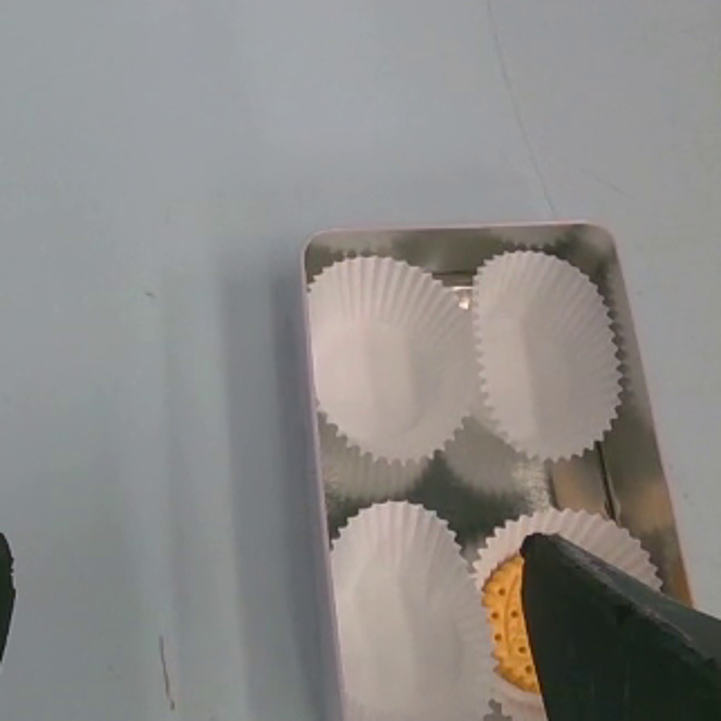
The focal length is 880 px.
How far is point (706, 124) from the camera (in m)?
0.38
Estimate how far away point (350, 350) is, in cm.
31.4
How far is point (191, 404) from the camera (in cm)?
33.1
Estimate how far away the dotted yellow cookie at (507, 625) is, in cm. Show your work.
Actual size: about 4.1 cm
Opposite edges: (500, 564), (516, 687)
Size in pixels = sqrt((516 - 500)^2 + (687 - 564)^2) = 124 px
Distance from the camera = focal length * actual size / size in pixels = 880 * 4.1 / 124 = 29.1 cm
